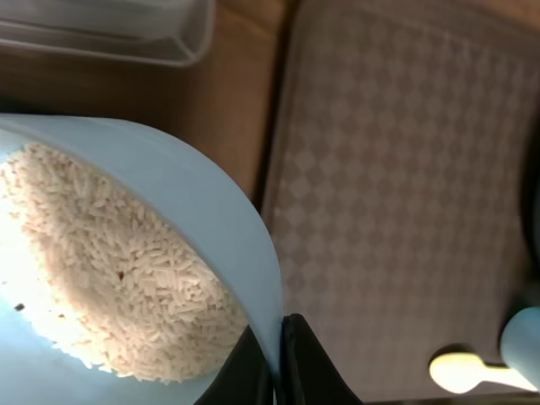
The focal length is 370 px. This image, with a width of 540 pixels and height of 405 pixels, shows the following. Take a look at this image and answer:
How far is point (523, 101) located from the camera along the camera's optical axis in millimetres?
275

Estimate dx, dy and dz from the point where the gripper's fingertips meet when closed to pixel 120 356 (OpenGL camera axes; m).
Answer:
(-0.053, -0.021, -0.035)

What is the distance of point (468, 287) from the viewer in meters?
0.286

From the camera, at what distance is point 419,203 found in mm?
261

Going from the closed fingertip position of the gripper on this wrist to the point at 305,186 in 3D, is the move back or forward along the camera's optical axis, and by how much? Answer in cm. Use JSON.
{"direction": "forward", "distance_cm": 13.8}

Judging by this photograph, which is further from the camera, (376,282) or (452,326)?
(452,326)

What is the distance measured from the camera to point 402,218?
10.19 inches

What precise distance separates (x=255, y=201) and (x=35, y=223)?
128mm

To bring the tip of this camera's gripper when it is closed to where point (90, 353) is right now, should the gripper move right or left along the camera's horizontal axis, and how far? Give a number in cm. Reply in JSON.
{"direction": "left", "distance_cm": 6.4}

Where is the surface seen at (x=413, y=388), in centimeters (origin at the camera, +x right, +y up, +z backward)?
(11.3, -14.7, -28.6)

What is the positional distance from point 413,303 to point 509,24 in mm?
216

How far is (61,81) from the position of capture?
0.614 feet

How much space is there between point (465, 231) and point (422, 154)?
0.241 ft

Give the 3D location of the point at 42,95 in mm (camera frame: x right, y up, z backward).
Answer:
(-116, 55, -185)

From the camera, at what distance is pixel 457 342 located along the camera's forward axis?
0.292 meters

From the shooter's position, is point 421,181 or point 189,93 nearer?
point 189,93

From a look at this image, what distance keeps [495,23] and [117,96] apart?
0.854 ft

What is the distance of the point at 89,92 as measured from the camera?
0.191m

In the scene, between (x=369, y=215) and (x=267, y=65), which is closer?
(x=267, y=65)

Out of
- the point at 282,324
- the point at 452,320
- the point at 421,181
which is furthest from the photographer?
the point at 452,320

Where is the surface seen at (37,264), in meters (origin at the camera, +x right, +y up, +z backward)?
(-0.077, -0.021, -0.121)

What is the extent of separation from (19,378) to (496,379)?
34.4 cm

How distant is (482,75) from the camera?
0.260 meters

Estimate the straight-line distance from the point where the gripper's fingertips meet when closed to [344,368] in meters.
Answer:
0.197

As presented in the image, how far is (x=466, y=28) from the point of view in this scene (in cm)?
24.9

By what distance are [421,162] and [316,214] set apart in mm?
86

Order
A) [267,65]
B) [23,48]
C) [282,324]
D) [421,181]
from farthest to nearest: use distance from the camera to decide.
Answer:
[421,181]
[267,65]
[23,48]
[282,324]
